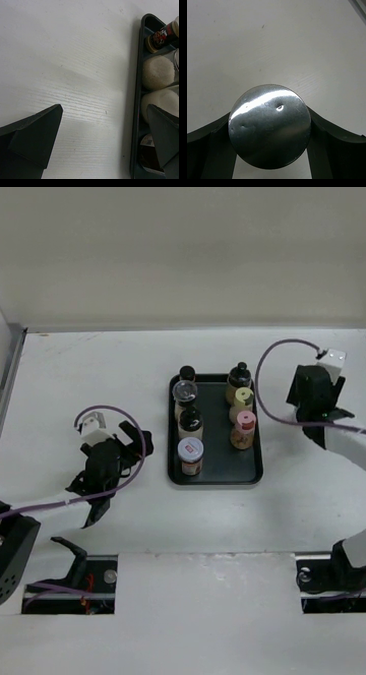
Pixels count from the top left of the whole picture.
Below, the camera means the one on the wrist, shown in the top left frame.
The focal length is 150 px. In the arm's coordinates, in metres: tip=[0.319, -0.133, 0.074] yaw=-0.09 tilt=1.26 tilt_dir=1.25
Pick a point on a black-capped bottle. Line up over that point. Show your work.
Black-capped bottle: at (174, 28)
Spot straight below the gripper: (78, 114)
Offset right in the image ≈ 0.138 m
Offset up in the image ≈ 0.156 m
Image right, in the arm's axes = (cos(yaw), sin(yaw)) = (cos(-0.09), sin(-0.09)) = (0.996, -0.090)
Image up, in the arm's axes = (-sin(yaw), cos(yaw)) = (0.090, 0.996)
Move = offset right × image right + offset up × image up = 0.138 × (0.996, -0.090) + 0.156 × (0.090, 0.996) = (0.151, 0.143) m
Target = tip + move = (0.319, -0.133) + (0.151, 0.143) = (0.470, 0.010) m
Length of the move = √(0.151² + 0.143²) = 0.208 m
Lined up to begin with (within 0.02 m)? 0.208 ≥ 0.02, so no
